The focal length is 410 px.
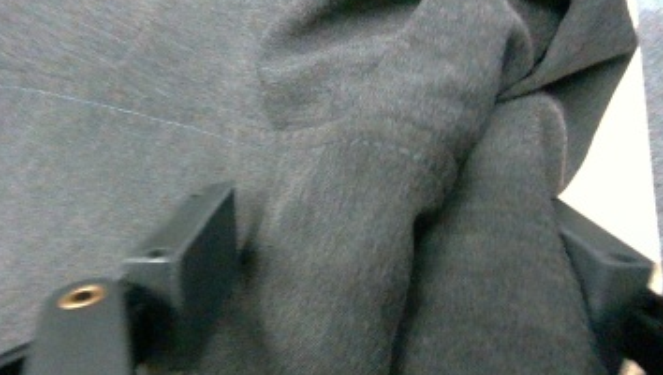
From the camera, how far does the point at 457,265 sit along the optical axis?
0.071 m

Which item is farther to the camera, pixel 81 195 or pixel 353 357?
pixel 81 195

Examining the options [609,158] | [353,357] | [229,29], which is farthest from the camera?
[229,29]

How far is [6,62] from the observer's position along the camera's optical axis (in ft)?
0.410

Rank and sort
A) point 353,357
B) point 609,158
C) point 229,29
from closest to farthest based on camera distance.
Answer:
1. point 353,357
2. point 609,158
3. point 229,29

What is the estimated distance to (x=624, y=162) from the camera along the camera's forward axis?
111 millimetres

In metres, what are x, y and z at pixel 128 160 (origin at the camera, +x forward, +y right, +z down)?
(0.116, -0.059, -0.008)

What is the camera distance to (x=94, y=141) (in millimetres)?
119

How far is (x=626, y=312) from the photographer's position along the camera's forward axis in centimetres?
6.6

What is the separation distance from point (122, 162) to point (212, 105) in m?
0.030

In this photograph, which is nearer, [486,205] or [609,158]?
[486,205]

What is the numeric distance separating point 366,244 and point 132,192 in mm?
76

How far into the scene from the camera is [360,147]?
7.6cm

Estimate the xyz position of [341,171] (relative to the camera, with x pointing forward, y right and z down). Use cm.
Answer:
(7.6, 0.2, -0.3)

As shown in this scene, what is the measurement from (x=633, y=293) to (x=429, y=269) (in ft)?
0.105

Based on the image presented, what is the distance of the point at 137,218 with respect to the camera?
0.101 m

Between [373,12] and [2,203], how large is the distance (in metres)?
0.117

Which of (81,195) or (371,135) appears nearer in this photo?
(371,135)

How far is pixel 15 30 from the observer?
0.128 metres

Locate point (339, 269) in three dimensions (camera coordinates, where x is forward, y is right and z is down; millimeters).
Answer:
(69, 1, 14)

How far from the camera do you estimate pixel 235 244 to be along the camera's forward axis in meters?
0.089

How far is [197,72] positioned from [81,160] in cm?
4.3
